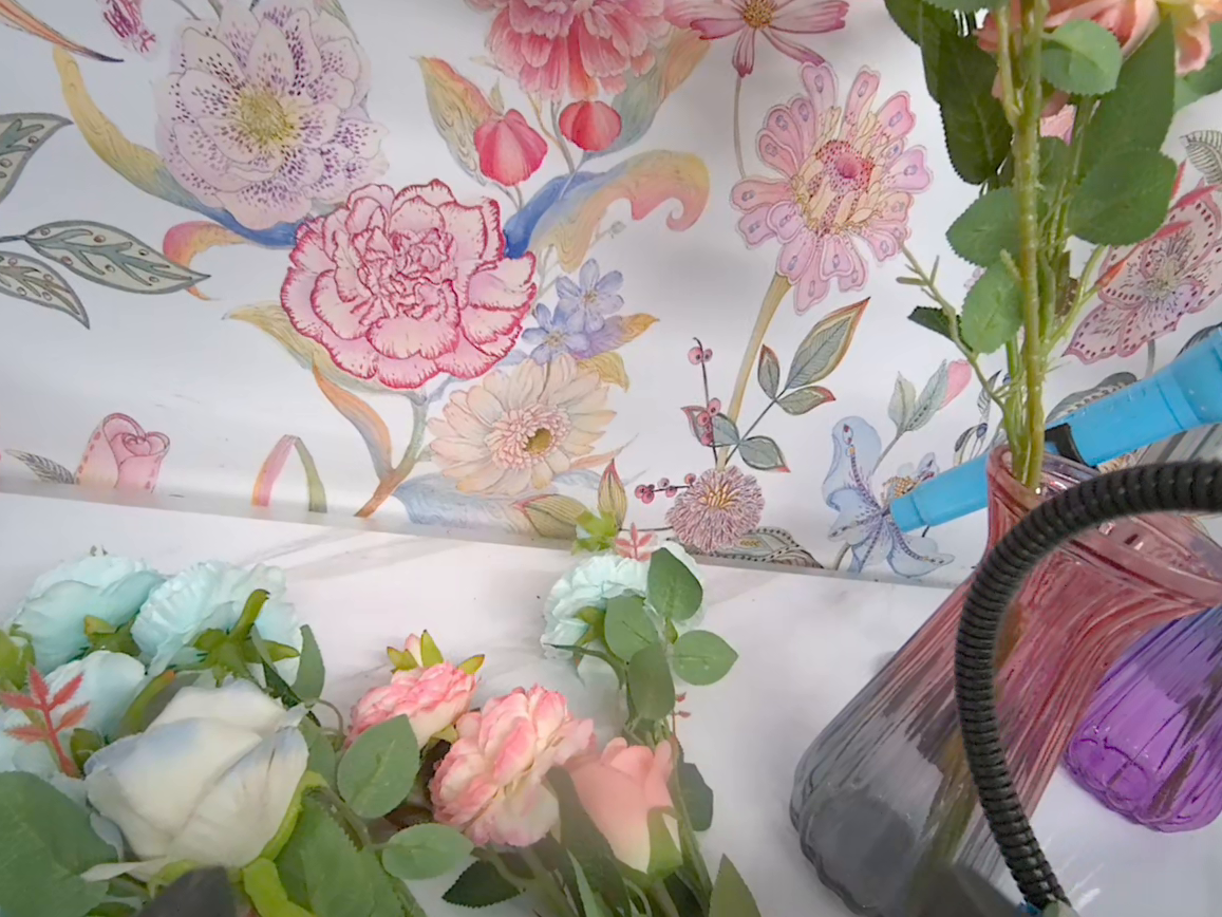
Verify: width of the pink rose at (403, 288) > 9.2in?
no
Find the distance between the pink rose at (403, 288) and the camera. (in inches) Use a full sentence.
Relative to the camera, the pink rose at (403, 288) sits at a depth of 18.2in.
